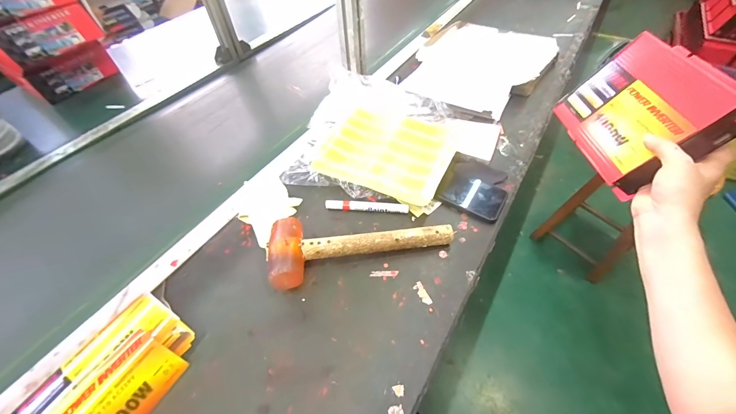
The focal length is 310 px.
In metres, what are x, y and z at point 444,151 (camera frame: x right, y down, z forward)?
(0.134, -0.097, 0.545)

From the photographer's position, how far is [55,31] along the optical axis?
26.86 inches

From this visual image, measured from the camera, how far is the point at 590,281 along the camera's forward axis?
1131mm

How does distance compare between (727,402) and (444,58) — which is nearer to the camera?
(727,402)

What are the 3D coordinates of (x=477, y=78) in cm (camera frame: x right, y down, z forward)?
(26.2, -30.7, 74.1)

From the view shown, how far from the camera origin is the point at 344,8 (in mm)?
585

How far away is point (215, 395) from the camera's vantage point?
379 millimetres

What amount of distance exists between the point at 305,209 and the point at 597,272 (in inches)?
43.69

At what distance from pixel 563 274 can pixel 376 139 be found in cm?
102.8

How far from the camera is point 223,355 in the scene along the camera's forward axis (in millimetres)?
406

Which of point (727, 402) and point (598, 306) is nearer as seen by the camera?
point (727, 402)

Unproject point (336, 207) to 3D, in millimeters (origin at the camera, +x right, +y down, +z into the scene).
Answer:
(-55, 0, 544)

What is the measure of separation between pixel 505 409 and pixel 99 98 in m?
1.466

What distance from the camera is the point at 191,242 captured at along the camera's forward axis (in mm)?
512

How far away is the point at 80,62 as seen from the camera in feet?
2.515

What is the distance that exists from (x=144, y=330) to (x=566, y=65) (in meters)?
1.049

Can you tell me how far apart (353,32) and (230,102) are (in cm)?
33.8

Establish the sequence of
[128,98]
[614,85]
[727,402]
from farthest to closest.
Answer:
[128,98]
[614,85]
[727,402]

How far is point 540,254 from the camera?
129.4 centimetres

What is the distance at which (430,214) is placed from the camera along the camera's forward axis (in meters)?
0.535

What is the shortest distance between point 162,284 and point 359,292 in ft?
0.967

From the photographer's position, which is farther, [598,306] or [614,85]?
[598,306]

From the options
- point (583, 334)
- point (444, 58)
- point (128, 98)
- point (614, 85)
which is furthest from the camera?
point (583, 334)
